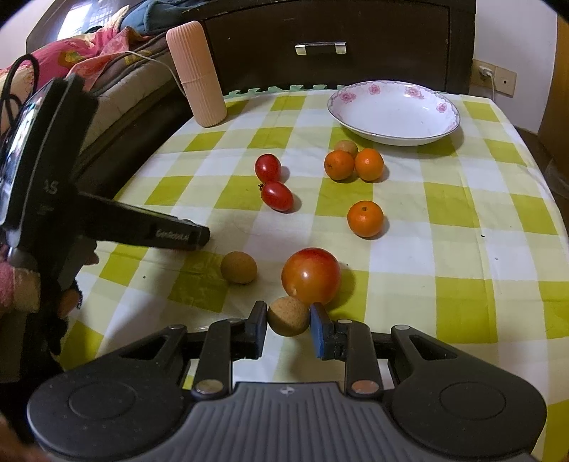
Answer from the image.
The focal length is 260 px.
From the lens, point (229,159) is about 33.9 centimetres away.
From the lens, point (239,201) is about 28.6 centimetres away.
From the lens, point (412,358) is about 6.7 centimetres away.
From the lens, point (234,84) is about 49.0 centimetres away.
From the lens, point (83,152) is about 29.6 centimetres away.
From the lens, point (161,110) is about 43.6 centimetres away.
